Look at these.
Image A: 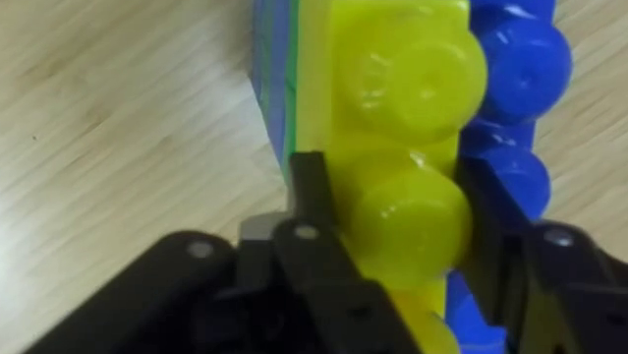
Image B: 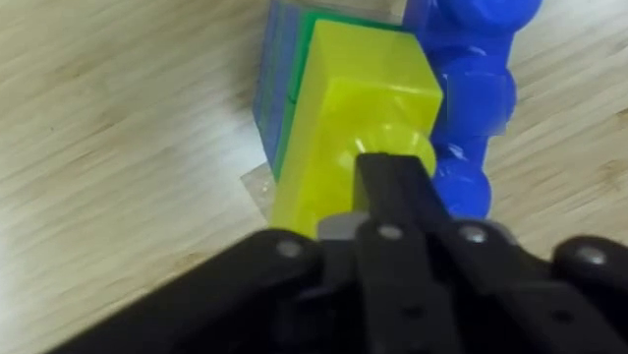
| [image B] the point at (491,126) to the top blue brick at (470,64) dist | 2.0cm |
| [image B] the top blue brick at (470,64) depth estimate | 21.5cm |
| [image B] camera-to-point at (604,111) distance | 40.1cm |
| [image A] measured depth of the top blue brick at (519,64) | 17.6cm |
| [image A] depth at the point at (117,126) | 33.1cm |
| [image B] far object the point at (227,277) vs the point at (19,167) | The point at (19,167) |
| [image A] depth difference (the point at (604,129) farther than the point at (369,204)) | 21.6cm |
